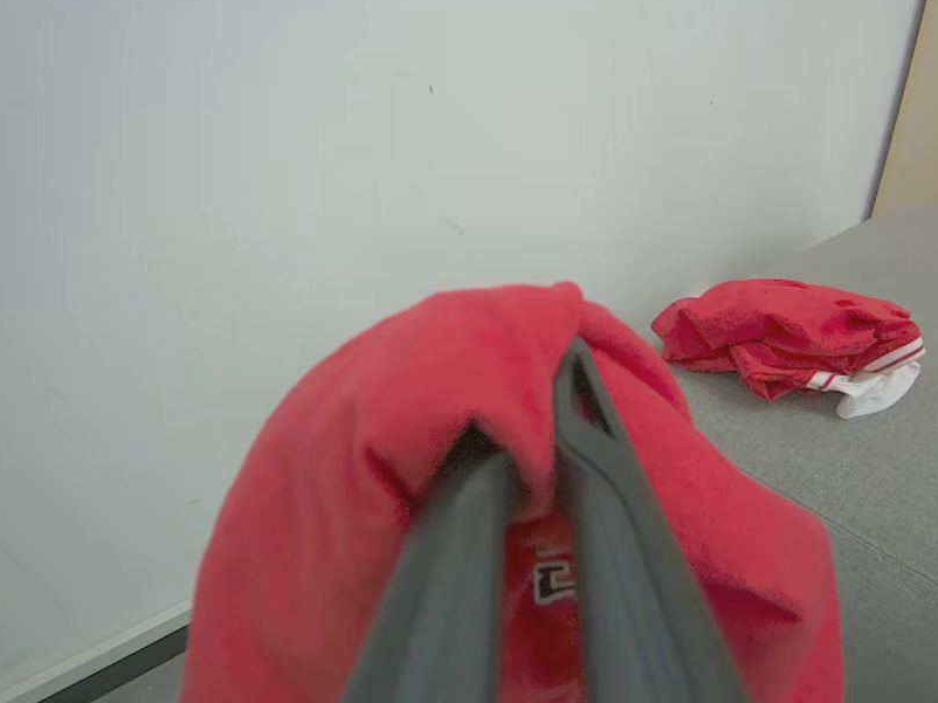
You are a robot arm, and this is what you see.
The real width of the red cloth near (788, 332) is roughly 104 mm.
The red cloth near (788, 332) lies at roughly 499 mm from the camera.
